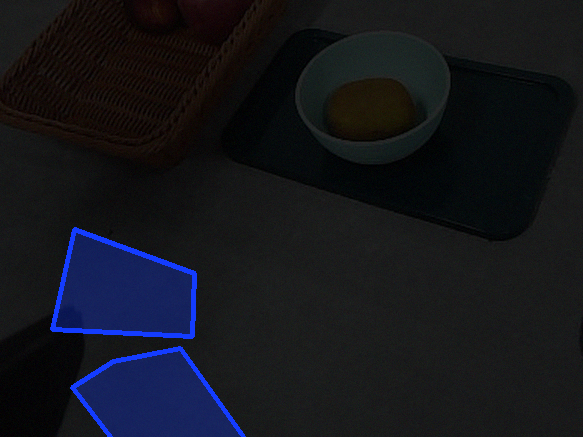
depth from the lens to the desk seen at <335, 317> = 47.9 cm
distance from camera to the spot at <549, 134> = 51.7 cm
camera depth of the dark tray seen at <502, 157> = 51.8 cm
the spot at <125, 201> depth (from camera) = 57.9 cm
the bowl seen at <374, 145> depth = 48.8 cm
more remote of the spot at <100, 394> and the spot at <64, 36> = the spot at <64, 36>
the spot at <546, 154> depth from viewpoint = 50.7 cm
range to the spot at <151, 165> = 57.8 cm
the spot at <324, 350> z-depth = 46.7 cm
